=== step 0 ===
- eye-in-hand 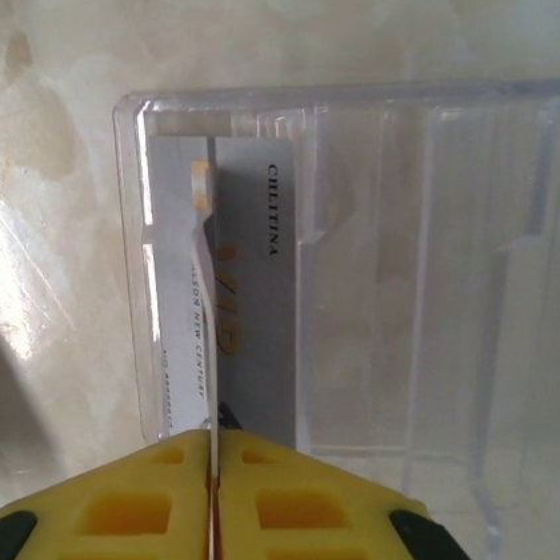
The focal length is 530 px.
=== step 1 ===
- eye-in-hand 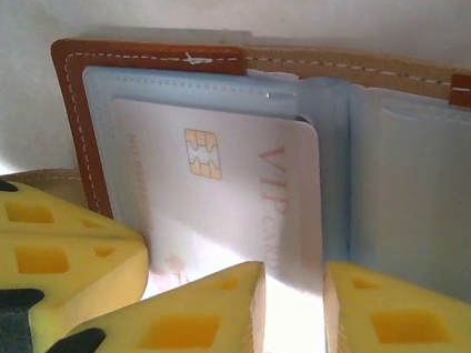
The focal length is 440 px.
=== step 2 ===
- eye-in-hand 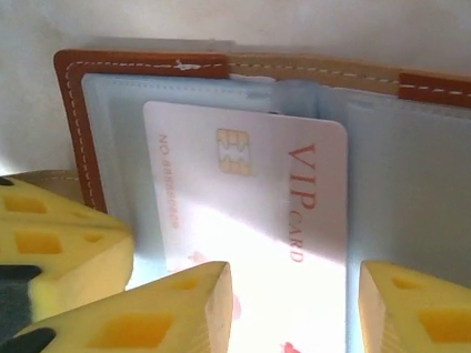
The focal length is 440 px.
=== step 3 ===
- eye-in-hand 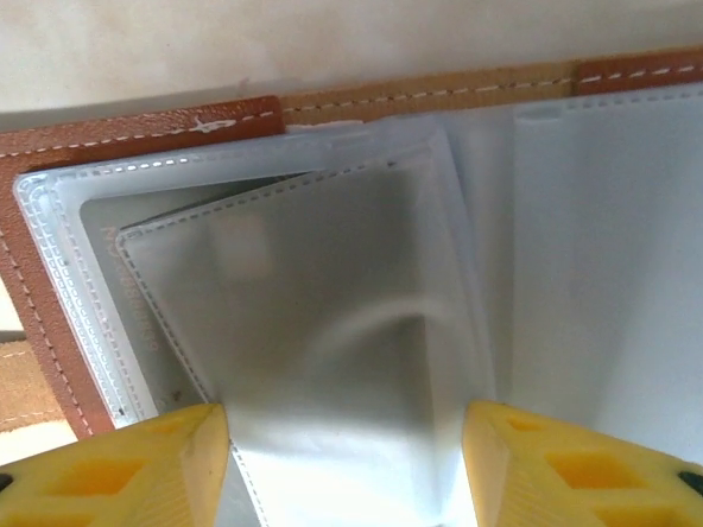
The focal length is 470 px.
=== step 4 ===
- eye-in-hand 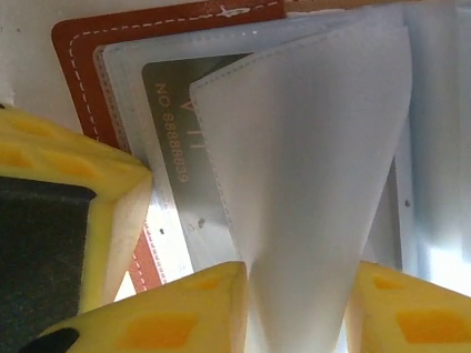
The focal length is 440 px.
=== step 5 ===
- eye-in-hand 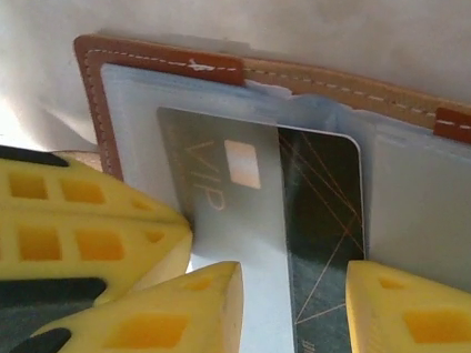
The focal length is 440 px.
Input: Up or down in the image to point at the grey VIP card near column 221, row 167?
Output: up
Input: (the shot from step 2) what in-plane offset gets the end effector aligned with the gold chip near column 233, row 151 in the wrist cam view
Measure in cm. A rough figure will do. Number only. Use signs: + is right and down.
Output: (-1, -2)
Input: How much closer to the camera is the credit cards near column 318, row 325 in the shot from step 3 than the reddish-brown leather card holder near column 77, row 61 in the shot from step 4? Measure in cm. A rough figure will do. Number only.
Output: 2
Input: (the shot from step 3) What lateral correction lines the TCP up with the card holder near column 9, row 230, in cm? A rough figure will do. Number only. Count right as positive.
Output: -6
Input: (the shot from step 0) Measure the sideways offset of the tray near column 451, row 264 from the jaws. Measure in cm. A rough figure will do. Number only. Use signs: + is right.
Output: 6
